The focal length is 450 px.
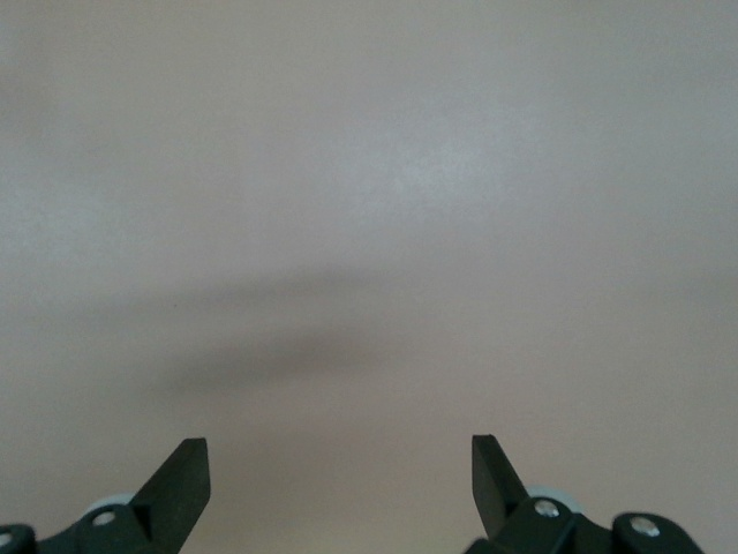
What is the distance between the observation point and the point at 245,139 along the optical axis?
0.563 meters

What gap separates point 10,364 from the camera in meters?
0.596

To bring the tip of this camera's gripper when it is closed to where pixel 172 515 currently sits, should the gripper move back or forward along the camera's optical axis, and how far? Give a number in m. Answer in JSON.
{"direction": "back", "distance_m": 0.042}

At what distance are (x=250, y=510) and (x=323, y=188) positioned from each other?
46.5 centimetres

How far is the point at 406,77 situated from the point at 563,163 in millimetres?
229

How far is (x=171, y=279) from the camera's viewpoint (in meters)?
0.586

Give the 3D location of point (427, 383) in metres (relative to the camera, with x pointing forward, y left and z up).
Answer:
(0.613, -0.076, -0.144)

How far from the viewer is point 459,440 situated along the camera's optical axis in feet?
2.051

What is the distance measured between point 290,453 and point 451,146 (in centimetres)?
47.0

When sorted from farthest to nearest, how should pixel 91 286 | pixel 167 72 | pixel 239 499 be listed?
1. pixel 239 499
2. pixel 91 286
3. pixel 167 72

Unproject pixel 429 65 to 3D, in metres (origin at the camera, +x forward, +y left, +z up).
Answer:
(0.555, -0.072, 0.267)

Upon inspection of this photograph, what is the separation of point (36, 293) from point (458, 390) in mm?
580

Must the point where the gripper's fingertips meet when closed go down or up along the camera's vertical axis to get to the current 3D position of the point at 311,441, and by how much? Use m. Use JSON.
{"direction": "down", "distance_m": 0.167}

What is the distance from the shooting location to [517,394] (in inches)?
24.31

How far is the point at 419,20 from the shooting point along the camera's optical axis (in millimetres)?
547

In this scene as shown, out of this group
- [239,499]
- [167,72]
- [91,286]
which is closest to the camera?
[167,72]

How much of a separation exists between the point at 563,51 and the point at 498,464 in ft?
1.917

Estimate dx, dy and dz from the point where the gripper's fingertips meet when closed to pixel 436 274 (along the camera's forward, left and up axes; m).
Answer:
(0.427, -0.096, 0.066)

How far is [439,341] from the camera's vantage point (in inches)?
23.79

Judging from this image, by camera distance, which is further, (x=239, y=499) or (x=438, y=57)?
(x=239, y=499)

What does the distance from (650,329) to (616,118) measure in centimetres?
28.7

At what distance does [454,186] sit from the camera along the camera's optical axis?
575 millimetres

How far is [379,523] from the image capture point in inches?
25.24

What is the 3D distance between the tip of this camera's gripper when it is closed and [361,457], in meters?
0.500

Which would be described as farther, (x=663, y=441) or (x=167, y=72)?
(x=663, y=441)

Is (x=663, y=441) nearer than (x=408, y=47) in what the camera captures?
No

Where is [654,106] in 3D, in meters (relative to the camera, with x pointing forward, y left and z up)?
(0.567, -0.363, 0.221)
